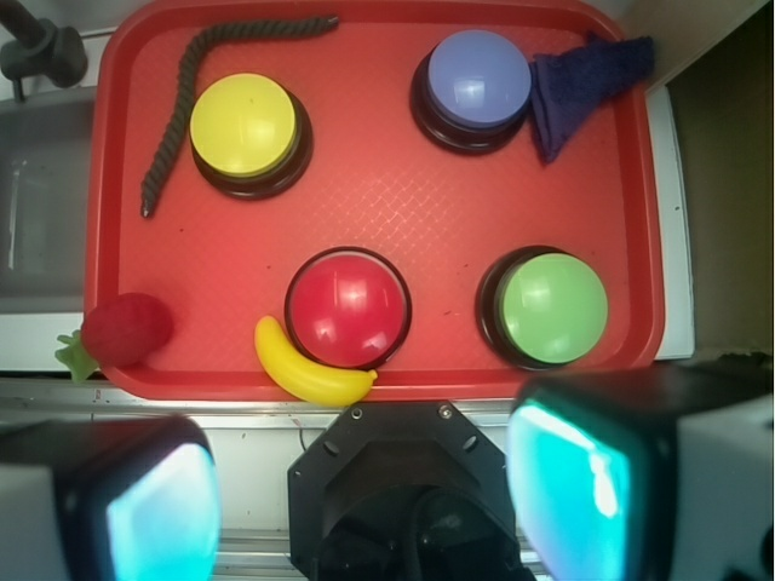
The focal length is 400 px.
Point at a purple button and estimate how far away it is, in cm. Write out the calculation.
Location: (480, 79)
Opposite edges: (426, 81), (530, 81)
Span in pixels = 530 − 426 = 104 px
Physical span ≈ 7.1 cm
Distance = focal length × physical span / span in pixels = 400 × 7.1 / 104 = 27.3 cm
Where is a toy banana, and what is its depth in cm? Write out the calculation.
Location: (309, 370)
Opposite edges: (254, 341), (362, 398)
Span in pixels = √((362 − 254)² + (398 − 341)²) = 122 px
Physical span ≈ 8.0 cm
Distance = focal length × physical span / span in pixels = 400 × 8.0 / 122 = 26.2 cm
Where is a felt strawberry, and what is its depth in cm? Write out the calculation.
Location: (122, 331)
Opposite edges: (95, 307), (133, 364)
Span in pixels = √((133 − 95)² + (364 − 307)²) = 69 px
Physical span ≈ 4.3 cm
Distance = focal length × physical span / span in pixels = 400 × 4.3 / 69 = 24.9 cm
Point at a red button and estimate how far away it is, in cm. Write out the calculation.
Location: (349, 305)
Opposite edges: (286, 303), (409, 313)
Span in pixels = √((409 − 286)² + (313 − 303)²) = 123 px
Physical span ≈ 7.8 cm
Distance = focal length × physical span / span in pixels = 400 × 7.8 / 123 = 25.4 cm
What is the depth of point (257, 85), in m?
0.255
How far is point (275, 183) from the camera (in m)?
0.273
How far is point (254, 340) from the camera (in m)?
0.275
